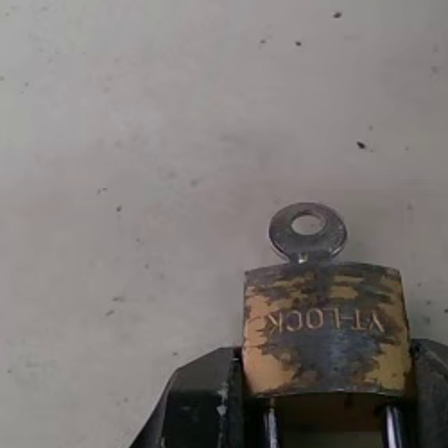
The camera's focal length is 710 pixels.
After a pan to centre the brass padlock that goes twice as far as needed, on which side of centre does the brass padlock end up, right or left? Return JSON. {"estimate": "left"}
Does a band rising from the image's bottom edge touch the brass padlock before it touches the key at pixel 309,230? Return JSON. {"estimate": "yes"}
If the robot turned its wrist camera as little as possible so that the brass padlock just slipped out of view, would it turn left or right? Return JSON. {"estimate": "left"}
